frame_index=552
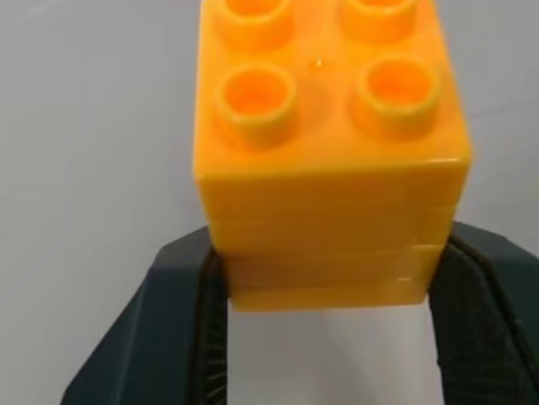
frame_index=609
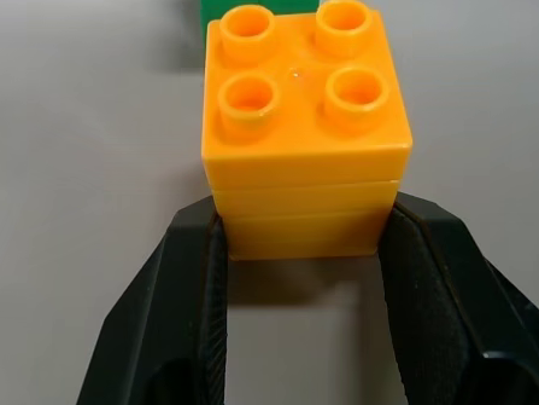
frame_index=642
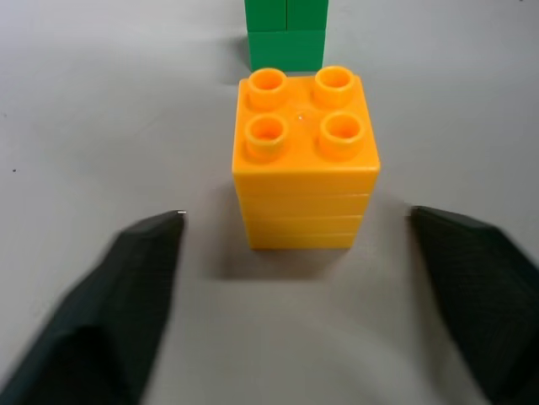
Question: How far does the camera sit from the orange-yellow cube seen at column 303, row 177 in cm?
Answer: 7.2 cm

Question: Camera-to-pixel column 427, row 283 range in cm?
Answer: 9.0 cm

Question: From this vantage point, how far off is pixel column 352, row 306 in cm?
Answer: 8.8 cm

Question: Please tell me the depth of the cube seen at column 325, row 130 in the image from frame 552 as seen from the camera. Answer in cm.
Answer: 7.4 cm

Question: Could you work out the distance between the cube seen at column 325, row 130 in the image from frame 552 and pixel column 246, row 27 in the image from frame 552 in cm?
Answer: 1.7 cm

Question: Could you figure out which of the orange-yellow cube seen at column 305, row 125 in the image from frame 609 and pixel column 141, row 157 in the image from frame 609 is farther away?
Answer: pixel column 141, row 157 in the image from frame 609

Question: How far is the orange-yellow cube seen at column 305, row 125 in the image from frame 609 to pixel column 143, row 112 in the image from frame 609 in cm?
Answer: 5.7 cm

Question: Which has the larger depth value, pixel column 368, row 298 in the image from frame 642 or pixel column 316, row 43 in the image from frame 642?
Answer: pixel column 316, row 43 in the image from frame 642

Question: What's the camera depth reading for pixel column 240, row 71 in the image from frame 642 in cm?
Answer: 14.5 cm

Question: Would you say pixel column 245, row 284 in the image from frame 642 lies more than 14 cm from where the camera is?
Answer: no

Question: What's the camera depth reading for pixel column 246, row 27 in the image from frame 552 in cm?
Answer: 7.9 cm

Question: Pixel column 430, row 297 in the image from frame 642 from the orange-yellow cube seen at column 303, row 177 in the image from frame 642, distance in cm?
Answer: 5.0 cm

